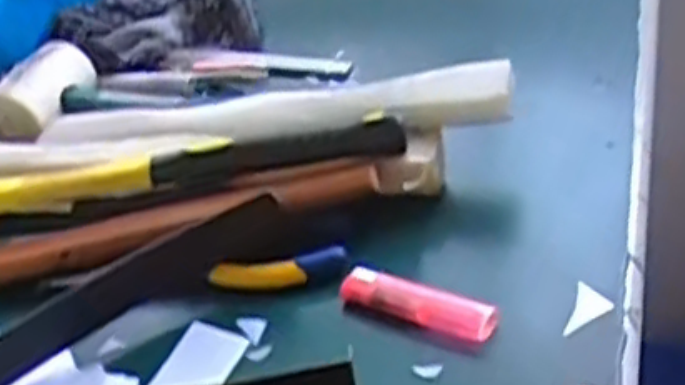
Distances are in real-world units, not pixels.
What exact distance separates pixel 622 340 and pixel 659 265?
2.734ft

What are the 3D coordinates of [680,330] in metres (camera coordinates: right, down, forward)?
(0.422, 0.173, 1.293)

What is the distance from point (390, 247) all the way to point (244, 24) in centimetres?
30.7

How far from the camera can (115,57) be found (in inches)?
29.27

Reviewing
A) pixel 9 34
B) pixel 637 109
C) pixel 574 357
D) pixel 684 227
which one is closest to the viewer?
pixel 574 357

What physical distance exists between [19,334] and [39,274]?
39mm

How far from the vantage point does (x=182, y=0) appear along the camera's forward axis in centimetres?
80.3

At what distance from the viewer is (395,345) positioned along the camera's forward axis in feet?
1.590

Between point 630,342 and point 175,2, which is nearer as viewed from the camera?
point 630,342

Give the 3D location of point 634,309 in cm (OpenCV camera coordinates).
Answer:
(13.7, 5.5, 48.8)

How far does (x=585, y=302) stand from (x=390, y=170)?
0.130 meters

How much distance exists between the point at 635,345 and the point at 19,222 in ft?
1.156

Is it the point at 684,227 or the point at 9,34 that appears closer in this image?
the point at 9,34

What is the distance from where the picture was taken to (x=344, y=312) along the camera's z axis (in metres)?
0.513

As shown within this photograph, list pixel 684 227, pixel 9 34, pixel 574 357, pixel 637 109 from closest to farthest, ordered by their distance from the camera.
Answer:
1. pixel 574 357
2. pixel 637 109
3. pixel 9 34
4. pixel 684 227

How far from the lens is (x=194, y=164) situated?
0.575m

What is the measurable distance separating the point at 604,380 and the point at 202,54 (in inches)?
17.53

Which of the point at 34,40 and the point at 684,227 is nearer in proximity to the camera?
the point at 34,40

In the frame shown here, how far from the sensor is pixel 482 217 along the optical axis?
585mm

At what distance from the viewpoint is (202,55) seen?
0.774 meters

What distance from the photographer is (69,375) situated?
0.503 m

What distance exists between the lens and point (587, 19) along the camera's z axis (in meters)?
0.780

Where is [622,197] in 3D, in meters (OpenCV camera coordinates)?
(0.153, 0.003, 0.566)
